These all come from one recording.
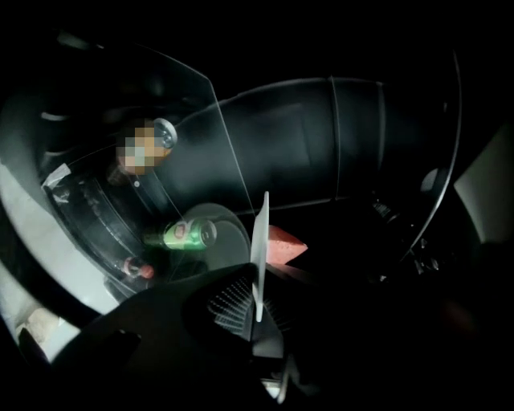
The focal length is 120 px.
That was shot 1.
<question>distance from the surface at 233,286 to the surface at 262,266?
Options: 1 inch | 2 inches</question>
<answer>1 inch</answer>
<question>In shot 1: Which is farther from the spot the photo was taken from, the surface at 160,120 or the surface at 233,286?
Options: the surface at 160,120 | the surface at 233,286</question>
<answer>the surface at 160,120</answer>
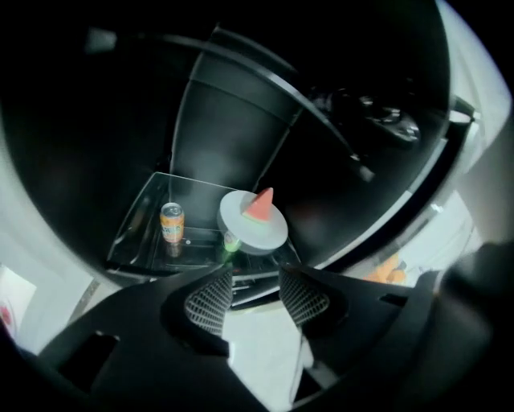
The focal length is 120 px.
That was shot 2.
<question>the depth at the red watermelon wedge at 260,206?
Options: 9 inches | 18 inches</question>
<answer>9 inches</answer>
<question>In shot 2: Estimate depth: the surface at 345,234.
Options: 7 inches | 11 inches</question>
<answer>7 inches</answer>
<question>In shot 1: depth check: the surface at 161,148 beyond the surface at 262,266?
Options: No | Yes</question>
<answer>Yes</answer>
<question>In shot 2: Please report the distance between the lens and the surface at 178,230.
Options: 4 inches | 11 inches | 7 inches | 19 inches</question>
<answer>11 inches</answer>
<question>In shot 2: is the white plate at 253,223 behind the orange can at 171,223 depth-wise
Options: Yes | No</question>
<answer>No</answer>
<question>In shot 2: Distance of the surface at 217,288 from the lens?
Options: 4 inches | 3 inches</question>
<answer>3 inches</answer>
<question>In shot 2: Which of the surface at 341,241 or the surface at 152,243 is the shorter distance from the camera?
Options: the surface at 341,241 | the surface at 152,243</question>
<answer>the surface at 341,241</answer>
